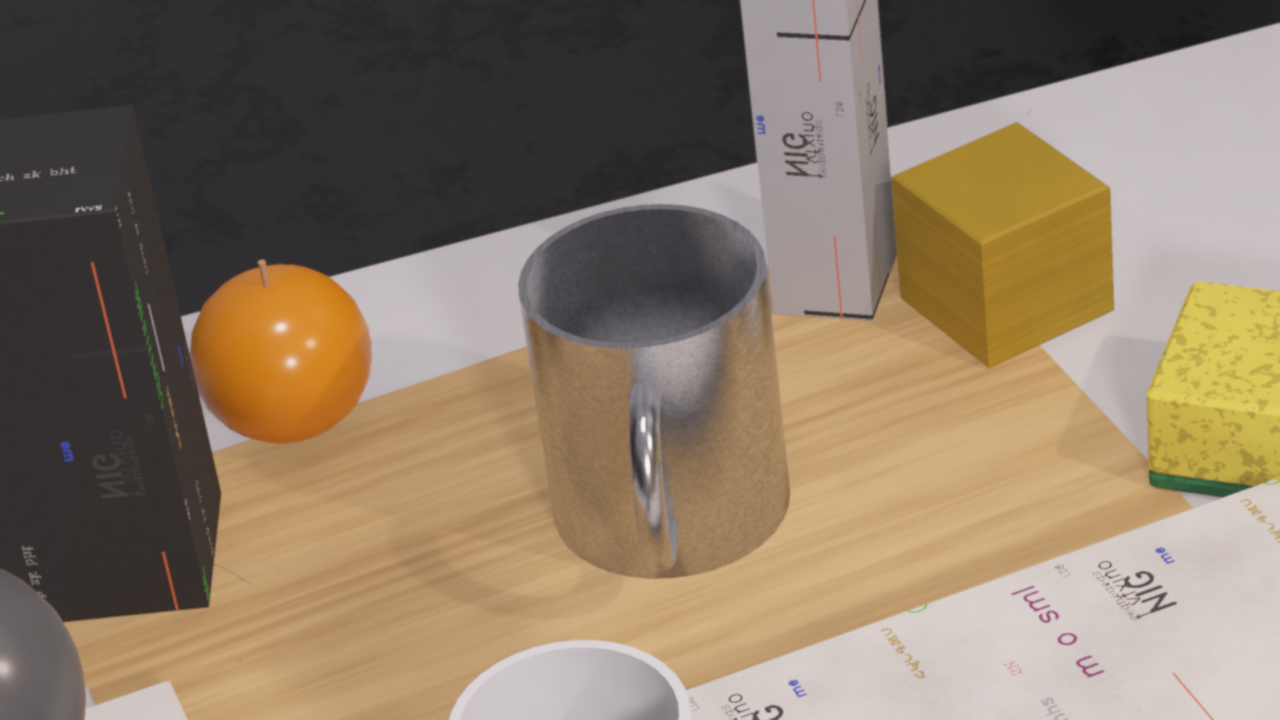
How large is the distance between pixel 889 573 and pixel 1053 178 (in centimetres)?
16.8

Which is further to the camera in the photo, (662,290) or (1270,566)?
(662,290)

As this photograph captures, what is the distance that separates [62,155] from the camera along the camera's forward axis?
1102mm

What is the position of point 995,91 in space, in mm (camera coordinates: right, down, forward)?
(262, -198, 2547)

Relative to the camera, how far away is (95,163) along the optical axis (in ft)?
3.597

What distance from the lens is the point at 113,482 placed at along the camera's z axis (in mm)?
1136

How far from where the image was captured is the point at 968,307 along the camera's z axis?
122.4 cm

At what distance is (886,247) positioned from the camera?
4.176 ft

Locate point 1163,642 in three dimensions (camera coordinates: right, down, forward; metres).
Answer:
(0.162, 0.088, 1.073)

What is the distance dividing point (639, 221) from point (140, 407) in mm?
179

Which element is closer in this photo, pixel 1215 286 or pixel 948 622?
pixel 948 622

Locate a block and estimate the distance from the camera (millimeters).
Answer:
(1004,243), 1203 millimeters

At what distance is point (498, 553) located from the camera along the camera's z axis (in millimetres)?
1177

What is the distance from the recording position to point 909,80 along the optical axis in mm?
2572

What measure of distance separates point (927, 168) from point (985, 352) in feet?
0.228

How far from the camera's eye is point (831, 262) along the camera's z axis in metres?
1.249

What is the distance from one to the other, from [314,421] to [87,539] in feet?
0.337
